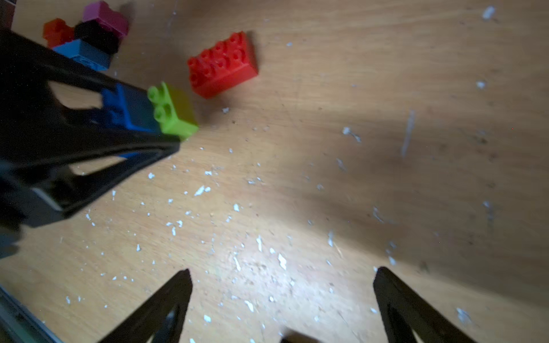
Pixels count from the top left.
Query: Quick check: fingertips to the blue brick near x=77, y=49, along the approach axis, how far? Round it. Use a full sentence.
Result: Moving straight along its axis, the tool tip reaches the level of the blue brick near x=77, y=49 after 0.20 m.
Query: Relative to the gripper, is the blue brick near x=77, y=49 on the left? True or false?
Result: true
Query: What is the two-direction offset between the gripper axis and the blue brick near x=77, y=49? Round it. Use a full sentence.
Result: The alignment correction needed for the blue brick near x=77, y=49 in the end effector's frame is 0.24 m to the left and 0.11 m up.
